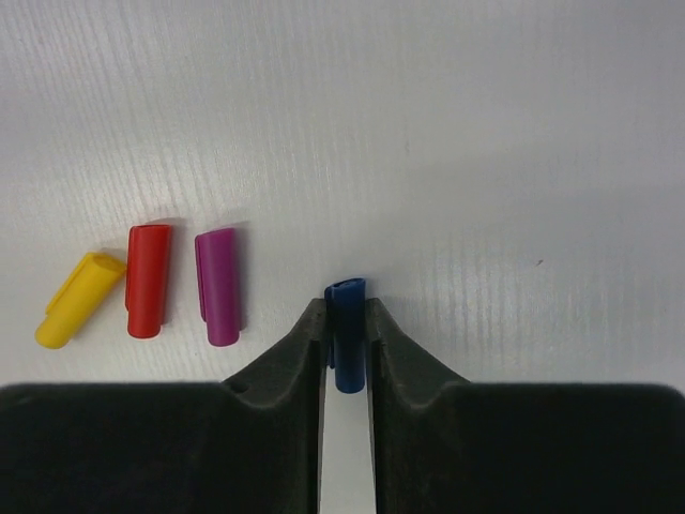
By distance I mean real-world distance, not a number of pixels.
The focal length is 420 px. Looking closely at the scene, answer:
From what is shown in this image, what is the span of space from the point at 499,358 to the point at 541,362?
16mm

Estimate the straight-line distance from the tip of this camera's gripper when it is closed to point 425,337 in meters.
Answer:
0.031

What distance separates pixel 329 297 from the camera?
5.67 inches

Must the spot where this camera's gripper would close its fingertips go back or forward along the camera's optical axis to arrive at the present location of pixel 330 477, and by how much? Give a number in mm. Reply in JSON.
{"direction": "forward", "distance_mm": 21}

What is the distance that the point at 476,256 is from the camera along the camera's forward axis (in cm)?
14.4

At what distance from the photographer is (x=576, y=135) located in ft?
0.436

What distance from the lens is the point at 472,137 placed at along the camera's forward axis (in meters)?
0.134

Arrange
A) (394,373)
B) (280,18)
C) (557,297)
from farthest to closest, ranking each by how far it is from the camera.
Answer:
1. (557,297)
2. (280,18)
3. (394,373)

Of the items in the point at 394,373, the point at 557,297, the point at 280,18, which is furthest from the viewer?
the point at 557,297

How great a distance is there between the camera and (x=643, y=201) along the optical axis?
138 mm

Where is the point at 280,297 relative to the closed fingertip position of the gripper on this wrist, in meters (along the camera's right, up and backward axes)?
(-0.023, 0.004, -0.001)

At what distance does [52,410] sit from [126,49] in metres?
0.132

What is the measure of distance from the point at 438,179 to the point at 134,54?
104 mm

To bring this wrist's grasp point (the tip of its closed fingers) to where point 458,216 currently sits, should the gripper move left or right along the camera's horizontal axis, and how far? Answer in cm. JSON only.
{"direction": "right", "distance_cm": 3.8}

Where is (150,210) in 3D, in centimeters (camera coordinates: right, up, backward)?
(-6.8, 1.8, -14.3)

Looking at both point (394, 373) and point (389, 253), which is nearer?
point (394, 373)

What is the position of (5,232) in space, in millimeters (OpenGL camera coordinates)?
(-122, 11, -147)

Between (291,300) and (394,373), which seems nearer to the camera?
(394,373)

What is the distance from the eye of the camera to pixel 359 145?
0.136 metres

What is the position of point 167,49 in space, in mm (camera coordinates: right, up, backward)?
(-57, 66, -130)

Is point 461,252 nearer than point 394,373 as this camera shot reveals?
No

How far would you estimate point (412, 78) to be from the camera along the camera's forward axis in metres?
0.130

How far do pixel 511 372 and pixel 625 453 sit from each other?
13.3 centimetres

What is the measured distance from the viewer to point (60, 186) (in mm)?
142

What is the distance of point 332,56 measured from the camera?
12.9 cm

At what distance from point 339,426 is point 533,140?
0.408ft

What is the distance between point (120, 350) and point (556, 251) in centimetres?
16.3
